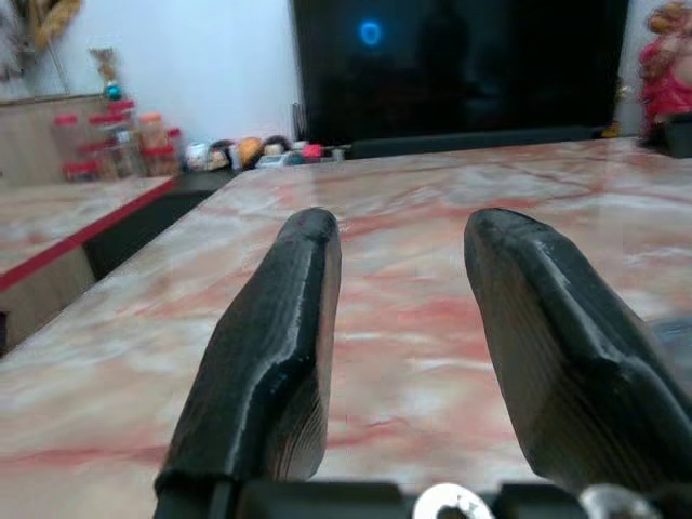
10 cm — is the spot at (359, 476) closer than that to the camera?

No

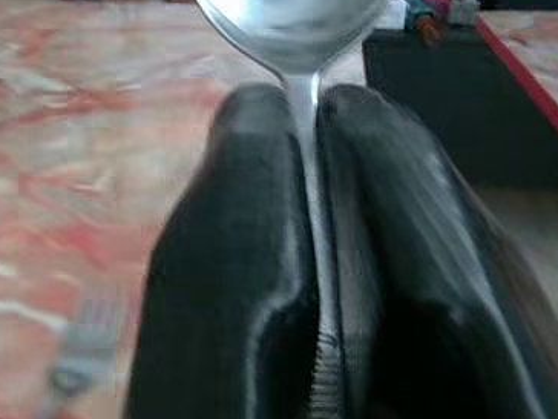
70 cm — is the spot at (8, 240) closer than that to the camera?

Yes

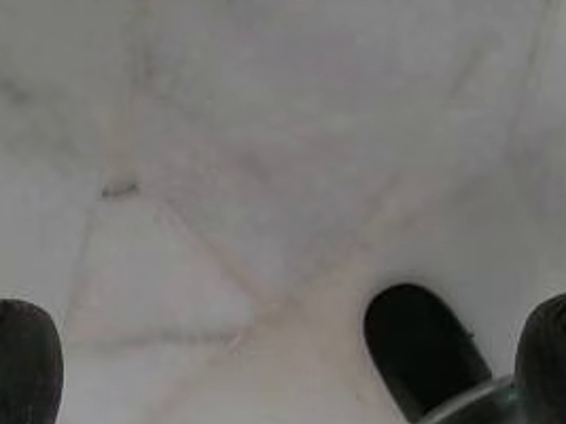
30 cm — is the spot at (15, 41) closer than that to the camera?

No

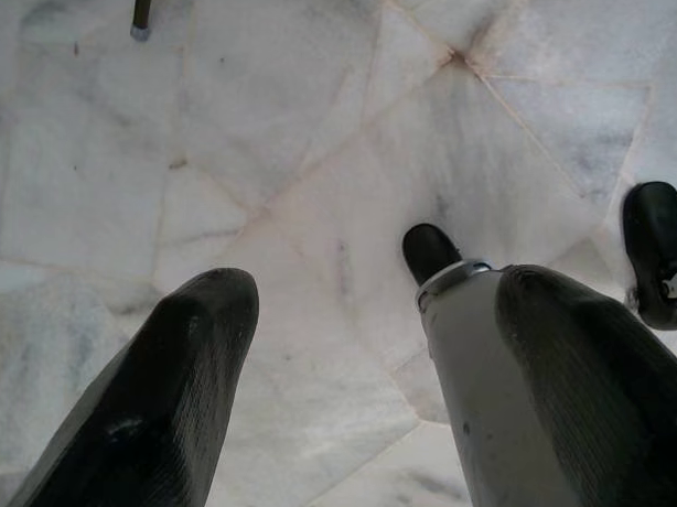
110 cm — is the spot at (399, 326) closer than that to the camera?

Yes

